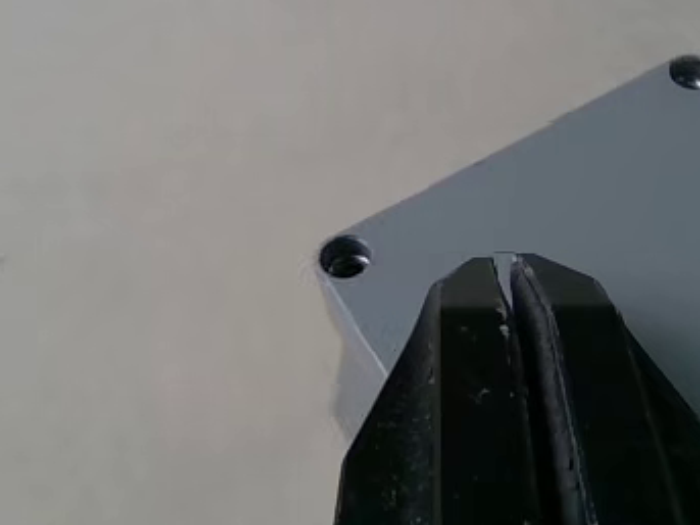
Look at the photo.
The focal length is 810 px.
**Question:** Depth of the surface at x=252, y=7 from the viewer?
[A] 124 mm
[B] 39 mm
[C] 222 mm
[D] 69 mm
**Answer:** C

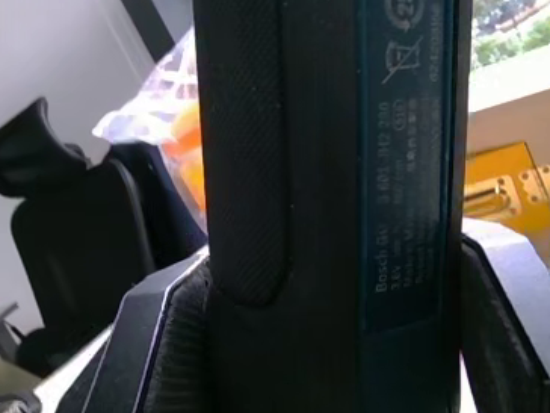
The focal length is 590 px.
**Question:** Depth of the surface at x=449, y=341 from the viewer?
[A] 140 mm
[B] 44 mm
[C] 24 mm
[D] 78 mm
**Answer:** D

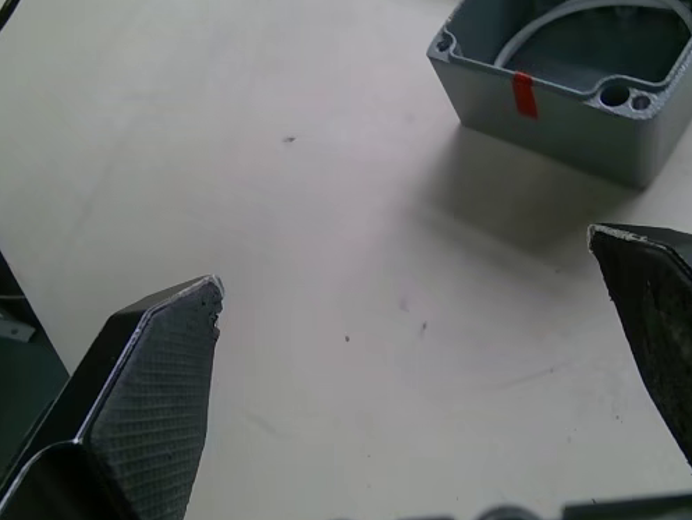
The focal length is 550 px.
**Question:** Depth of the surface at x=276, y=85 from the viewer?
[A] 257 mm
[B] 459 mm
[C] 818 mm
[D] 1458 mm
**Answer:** A

